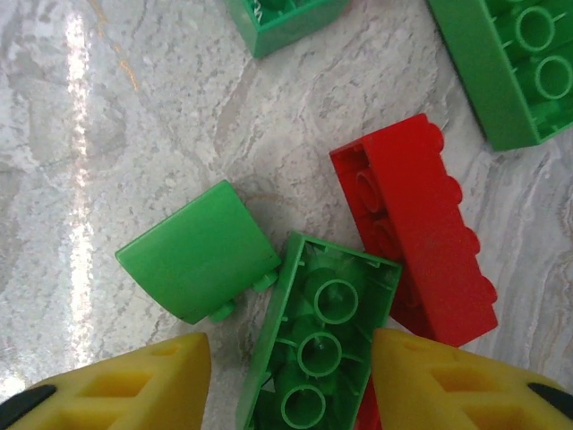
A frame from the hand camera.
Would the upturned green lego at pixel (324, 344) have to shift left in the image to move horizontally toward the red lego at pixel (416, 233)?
no
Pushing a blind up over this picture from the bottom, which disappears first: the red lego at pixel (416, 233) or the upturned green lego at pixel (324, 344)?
the upturned green lego
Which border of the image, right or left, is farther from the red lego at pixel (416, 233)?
left
